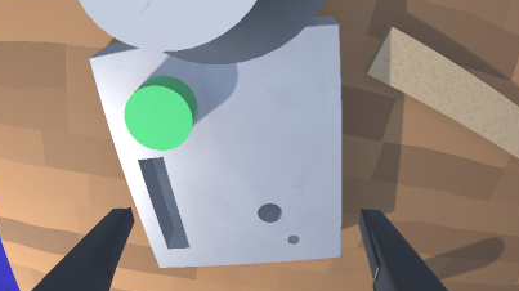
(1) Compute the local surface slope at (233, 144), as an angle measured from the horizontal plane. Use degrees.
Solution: 0
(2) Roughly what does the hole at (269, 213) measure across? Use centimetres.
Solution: 1.6
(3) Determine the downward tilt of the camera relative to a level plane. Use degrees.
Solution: 61
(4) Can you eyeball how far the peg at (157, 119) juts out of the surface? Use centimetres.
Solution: 1.7
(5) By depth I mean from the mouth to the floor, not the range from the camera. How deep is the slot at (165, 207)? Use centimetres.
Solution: 2.3
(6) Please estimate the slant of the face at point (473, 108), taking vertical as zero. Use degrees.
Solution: 90
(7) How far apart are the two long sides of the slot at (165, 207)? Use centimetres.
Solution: 1.7
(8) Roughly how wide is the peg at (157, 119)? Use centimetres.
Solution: 3.8
